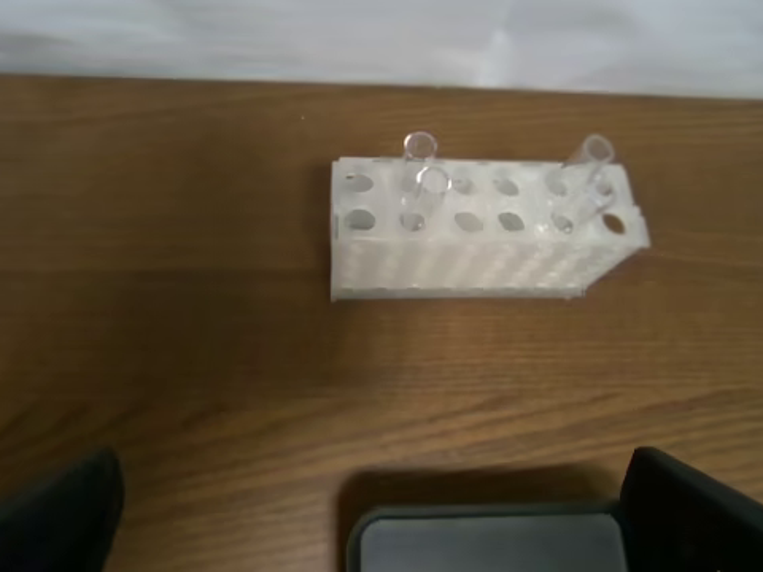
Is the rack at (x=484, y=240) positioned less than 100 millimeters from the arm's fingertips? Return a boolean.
false
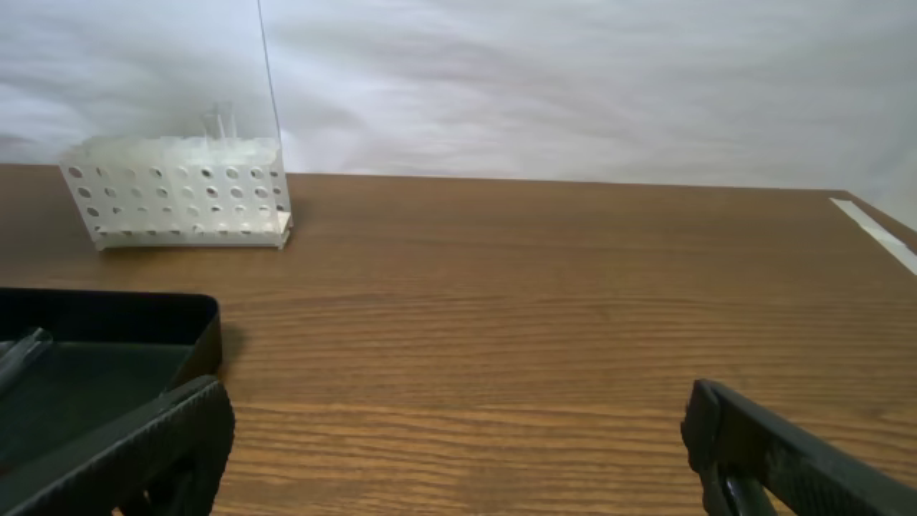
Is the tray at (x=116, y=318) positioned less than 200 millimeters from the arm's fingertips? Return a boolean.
false
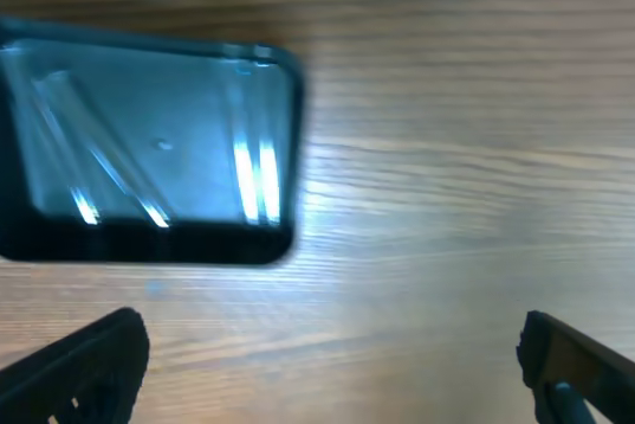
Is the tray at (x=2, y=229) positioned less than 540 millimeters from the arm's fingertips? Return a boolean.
true
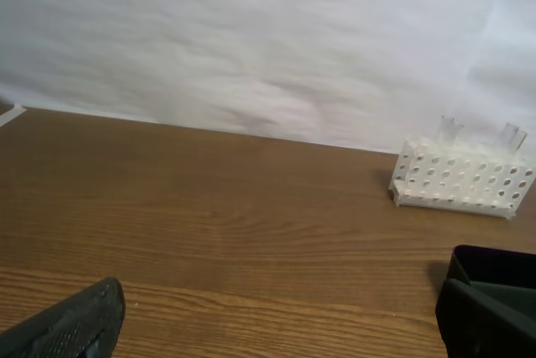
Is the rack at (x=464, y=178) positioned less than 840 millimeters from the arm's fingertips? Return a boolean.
true
